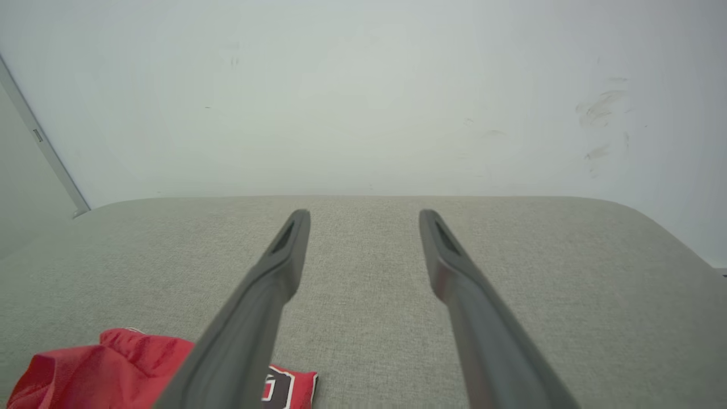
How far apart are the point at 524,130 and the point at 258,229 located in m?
0.545

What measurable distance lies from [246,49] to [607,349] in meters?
0.733

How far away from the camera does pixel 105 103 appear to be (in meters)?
0.714

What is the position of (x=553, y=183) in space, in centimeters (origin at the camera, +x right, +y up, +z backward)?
(41.8, 4.0, -60.3)

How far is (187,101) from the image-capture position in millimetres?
669

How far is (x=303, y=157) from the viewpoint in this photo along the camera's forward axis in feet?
2.240

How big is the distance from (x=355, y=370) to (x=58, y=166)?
1198mm

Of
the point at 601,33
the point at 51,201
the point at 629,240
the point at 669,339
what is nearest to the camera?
the point at 669,339

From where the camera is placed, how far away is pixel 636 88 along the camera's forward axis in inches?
19.32

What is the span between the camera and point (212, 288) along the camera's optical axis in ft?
1.080

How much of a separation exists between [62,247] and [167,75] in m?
0.426

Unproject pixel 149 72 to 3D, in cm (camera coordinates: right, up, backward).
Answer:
(-51.3, 30.8, -65.0)

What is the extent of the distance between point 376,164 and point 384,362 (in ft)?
1.572

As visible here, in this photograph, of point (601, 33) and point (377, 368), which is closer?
point (377, 368)

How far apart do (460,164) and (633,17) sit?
0.378 meters

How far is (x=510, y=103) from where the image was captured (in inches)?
21.47

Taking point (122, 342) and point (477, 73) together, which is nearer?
point (122, 342)

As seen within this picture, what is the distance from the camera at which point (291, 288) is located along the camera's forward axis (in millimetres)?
86

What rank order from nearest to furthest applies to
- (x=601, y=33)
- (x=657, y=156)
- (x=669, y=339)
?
(x=669, y=339) < (x=601, y=33) < (x=657, y=156)

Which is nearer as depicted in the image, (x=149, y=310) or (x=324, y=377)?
(x=324, y=377)

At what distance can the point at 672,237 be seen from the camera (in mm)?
358

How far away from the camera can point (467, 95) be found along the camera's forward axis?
554mm

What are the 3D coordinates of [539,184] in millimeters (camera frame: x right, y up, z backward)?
(391, 36, -611)
